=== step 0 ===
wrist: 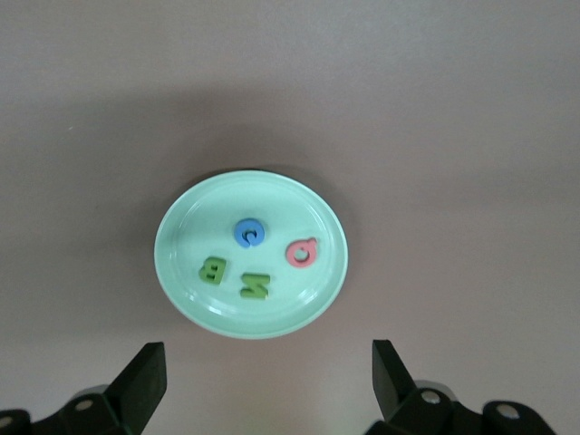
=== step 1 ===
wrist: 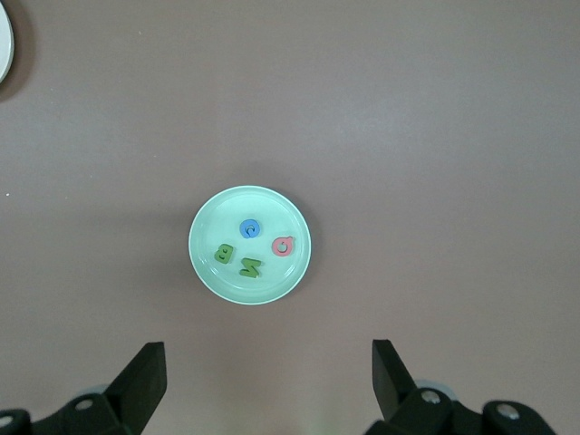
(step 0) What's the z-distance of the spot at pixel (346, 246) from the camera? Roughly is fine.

36 centimeters

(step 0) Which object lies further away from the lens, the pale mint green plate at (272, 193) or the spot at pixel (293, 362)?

The spot at pixel (293, 362)

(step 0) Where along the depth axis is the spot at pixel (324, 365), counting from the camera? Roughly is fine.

46 centimeters

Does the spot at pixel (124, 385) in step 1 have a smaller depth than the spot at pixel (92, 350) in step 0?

Yes

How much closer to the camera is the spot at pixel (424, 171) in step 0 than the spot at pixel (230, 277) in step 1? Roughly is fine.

24 centimeters

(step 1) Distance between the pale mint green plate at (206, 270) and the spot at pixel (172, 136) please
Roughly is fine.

23 centimeters

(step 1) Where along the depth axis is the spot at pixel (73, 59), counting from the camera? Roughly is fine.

56 centimeters

